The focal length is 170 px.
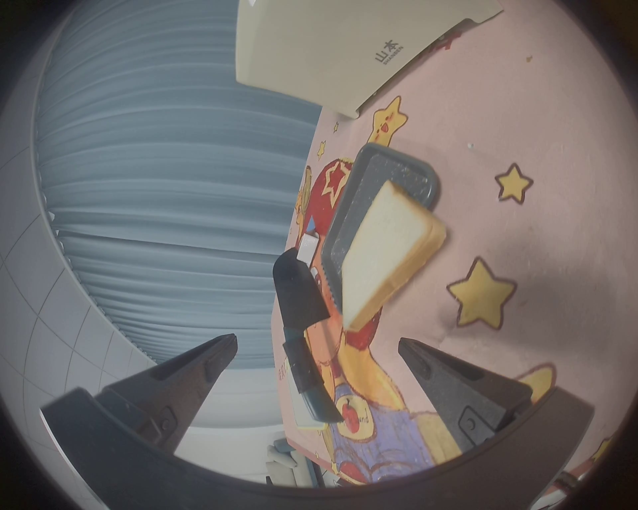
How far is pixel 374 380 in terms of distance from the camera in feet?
0.441

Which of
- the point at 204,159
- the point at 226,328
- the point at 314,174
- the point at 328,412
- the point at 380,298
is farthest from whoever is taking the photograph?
the point at 226,328

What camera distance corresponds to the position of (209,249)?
102.8 cm

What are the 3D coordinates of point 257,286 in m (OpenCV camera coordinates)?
(-0.518, 0.269, 1.402)

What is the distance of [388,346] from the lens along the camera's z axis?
12.7cm

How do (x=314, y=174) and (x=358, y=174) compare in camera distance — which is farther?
(x=314, y=174)

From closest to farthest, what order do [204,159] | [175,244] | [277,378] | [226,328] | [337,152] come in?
[337,152] < [277,378] < [204,159] < [175,244] < [226,328]

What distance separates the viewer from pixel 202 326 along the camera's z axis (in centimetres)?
164.0

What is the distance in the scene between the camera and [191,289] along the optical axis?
4.076 feet

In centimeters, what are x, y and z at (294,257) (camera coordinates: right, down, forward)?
(-4.3, 0.6, 31.0)

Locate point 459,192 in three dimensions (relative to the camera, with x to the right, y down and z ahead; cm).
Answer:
(8.4, -3.7, 8.2)

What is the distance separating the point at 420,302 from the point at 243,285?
144.0 centimetres

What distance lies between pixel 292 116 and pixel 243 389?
401.8 cm

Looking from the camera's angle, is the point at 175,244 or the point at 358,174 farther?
the point at 175,244

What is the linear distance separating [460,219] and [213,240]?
46.96 inches

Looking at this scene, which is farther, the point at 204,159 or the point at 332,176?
the point at 204,159

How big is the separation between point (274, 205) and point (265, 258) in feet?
1.309

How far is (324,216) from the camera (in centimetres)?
27.5

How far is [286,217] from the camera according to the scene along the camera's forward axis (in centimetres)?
106.9

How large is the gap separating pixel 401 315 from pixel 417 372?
51 mm

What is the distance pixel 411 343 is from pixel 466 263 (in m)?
0.055

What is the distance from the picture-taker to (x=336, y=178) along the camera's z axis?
0.797 feet

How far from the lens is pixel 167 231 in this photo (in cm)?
87.6
